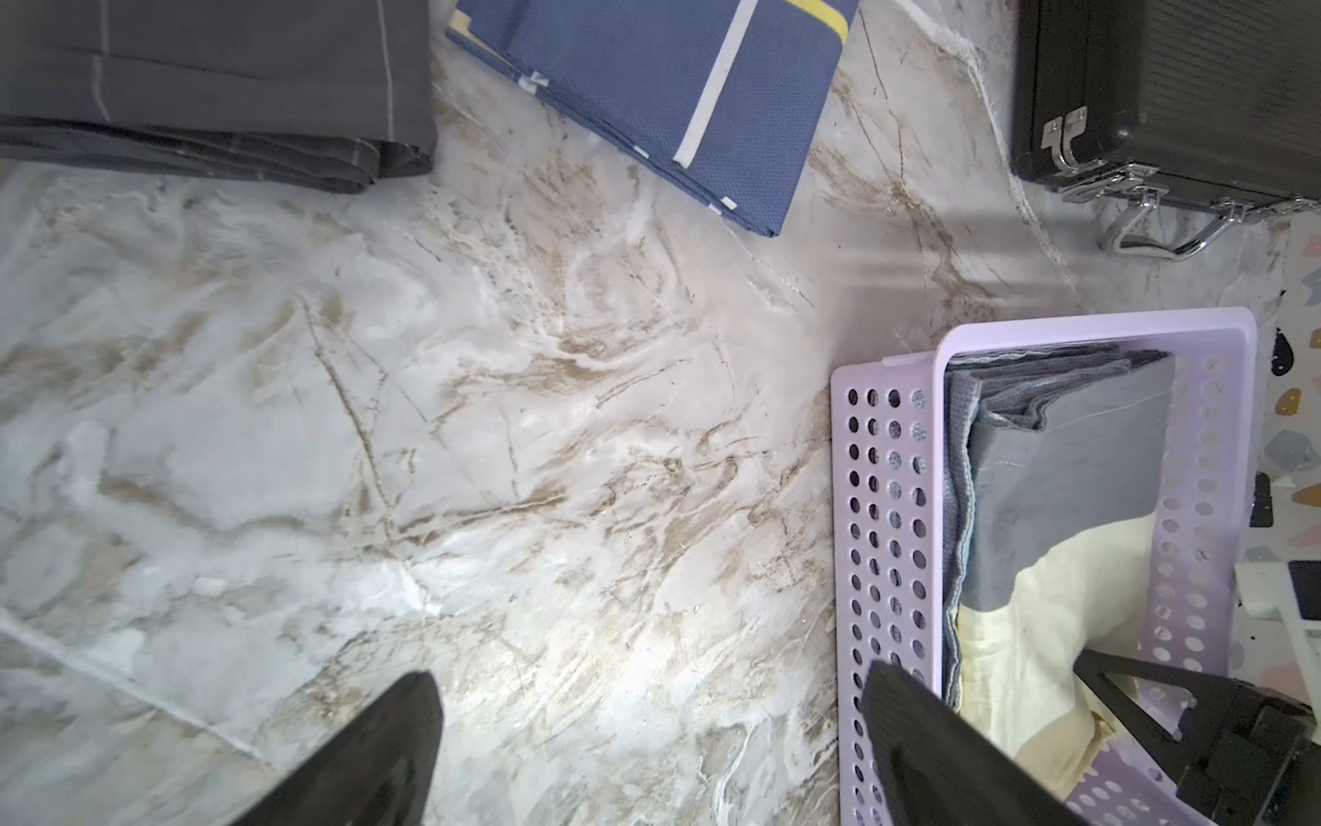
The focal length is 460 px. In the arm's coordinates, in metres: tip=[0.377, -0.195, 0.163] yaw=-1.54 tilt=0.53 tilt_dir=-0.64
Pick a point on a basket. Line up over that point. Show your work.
Basket: at (887, 397)
Where the gripper would land: (555, 507)
Error right in the picture ≈ 0.159 m
Error up in the picture ≈ 0.051 m
Picture right, in the arm's axes = (cos(yaw), sin(yaw)) = (cos(-1.54), sin(-1.54)) = (0.031, -1.000)
Picture up, in the arm's axes = (-sin(yaw), cos(yaw)) = (1.000, 0.031)
Move = error right × picture right + error up × picture up = 0.159 × (0.031, -1.000) + 0.051 × (1.000, 0.031) = (0.056, -0.157) m
Goal = tip + move = (0.377, -0.195) + (0.056, -0.157) = (0.433, -0.352) m
Length of the move = √(0.056² + (-0.157)²) = 0.167 m
Lined up before the move (within 0.02 m)? 0.167 ≥ 0.02, so no
